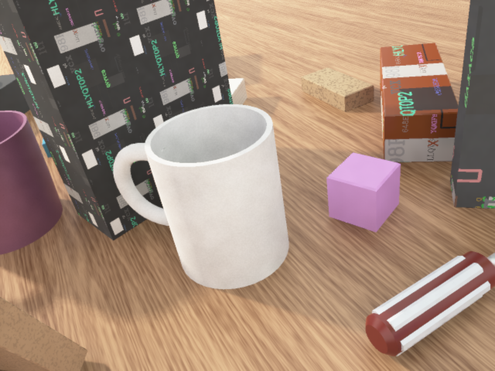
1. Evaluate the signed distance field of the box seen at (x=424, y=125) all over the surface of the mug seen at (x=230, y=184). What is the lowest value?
Roughly 9.8 cm
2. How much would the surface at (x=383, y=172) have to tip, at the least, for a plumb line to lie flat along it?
Roughly 89 deg
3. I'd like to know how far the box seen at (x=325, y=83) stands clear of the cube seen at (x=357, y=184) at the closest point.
Roughly 12.3 cm
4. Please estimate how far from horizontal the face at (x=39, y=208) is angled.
Roughly 86 deg
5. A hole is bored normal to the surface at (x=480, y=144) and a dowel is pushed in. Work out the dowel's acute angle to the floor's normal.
Roughly 90 deg
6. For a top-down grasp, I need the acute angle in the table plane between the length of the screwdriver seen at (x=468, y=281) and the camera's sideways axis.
Roughly 30 deg
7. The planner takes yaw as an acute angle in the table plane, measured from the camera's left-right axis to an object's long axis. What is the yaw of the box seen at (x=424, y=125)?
Roughly 78 deg
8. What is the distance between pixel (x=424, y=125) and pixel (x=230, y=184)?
Roughly 16.4 cm
